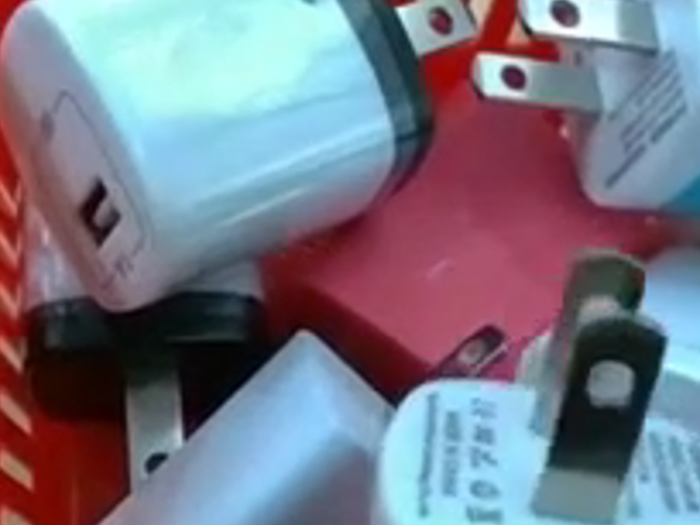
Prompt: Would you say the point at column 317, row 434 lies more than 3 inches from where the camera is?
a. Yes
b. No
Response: a. Yes

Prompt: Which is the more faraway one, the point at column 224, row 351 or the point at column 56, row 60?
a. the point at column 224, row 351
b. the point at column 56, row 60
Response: a. the point at column 224, row 351

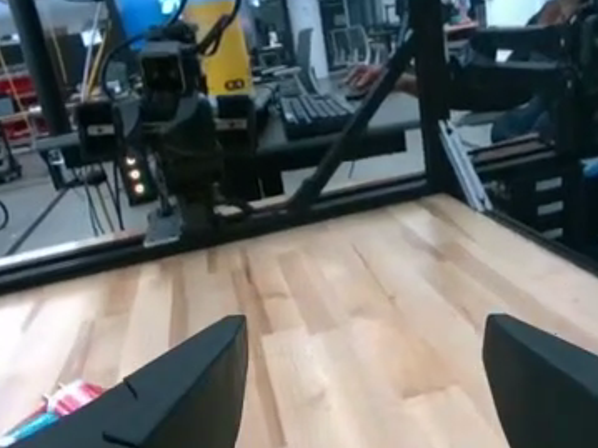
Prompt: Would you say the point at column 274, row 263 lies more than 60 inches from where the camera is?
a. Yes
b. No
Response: b. No

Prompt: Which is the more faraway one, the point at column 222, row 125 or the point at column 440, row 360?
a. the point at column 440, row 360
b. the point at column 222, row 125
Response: b. the point at column 222, row 125

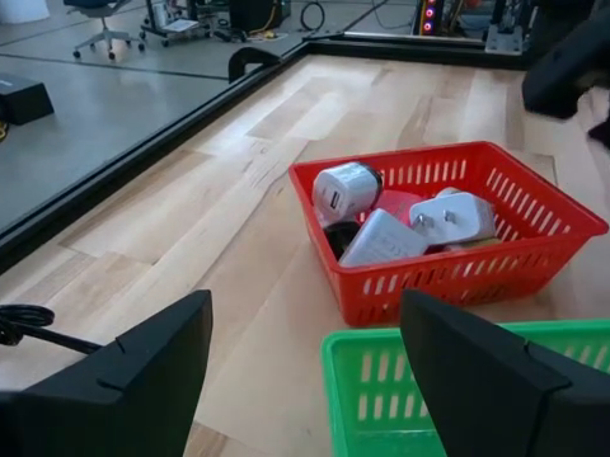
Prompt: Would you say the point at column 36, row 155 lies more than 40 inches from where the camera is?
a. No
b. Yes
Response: b. Yes

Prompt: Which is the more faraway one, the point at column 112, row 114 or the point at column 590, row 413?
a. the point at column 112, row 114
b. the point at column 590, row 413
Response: a. the point at column 112, row 114

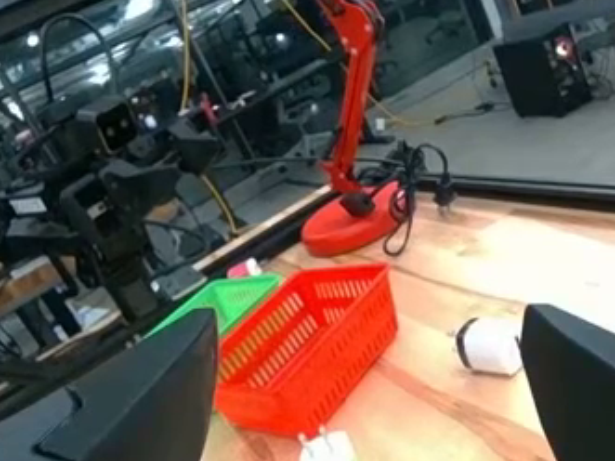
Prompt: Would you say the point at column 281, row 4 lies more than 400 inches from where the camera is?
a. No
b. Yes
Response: a. No

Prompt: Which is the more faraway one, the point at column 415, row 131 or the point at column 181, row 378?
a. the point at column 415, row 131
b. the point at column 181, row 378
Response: a. the point at column 415, row 131

